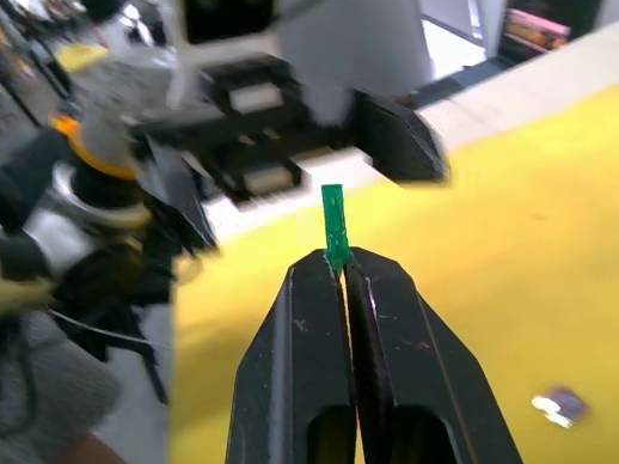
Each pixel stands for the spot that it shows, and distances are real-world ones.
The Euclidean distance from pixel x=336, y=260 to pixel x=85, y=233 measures 30 cm.
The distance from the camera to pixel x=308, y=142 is 20 cm.
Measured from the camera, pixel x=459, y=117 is 56 cm away.
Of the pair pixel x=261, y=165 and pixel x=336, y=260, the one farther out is pixel x=261, y=165.
